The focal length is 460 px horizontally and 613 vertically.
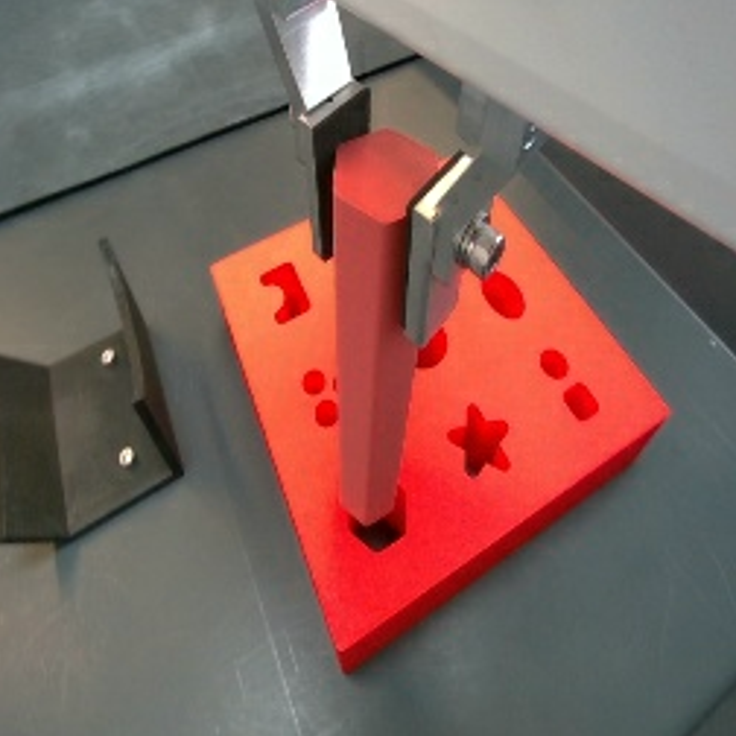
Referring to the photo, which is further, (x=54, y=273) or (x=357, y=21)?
(x=357, y=21)

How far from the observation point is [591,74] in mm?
65

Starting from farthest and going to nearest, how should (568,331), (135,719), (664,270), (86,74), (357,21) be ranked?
1. (357,21)
2. (86,74)
3. (664,270)
4. (568,331)
5. (135,719)

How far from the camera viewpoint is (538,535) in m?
0.30

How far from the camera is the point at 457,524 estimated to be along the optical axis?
250 mm

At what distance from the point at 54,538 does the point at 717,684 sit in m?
0.40

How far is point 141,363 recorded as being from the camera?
0.29m

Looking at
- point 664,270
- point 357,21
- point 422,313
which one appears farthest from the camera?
point 357,21

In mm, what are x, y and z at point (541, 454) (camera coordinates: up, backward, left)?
(-38, -269, -102)

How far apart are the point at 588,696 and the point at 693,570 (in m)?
0.10

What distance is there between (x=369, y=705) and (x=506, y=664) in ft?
0.27

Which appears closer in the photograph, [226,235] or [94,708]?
[94,708]

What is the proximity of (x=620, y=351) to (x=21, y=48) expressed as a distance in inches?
22.13

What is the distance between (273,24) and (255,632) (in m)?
0.25

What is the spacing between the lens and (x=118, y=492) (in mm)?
302

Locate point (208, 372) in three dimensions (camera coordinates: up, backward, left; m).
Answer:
(-0.003, -0.355, 0.125)

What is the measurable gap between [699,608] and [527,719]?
12.2 cm

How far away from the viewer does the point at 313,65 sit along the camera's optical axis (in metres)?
0.12

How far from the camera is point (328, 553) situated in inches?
9.54

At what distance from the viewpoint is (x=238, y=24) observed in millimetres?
490

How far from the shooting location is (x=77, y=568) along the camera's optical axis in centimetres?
28.6

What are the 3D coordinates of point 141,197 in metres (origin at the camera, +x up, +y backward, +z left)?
(0.129, -0.449, 0.227)

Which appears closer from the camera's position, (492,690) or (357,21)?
(492,690)
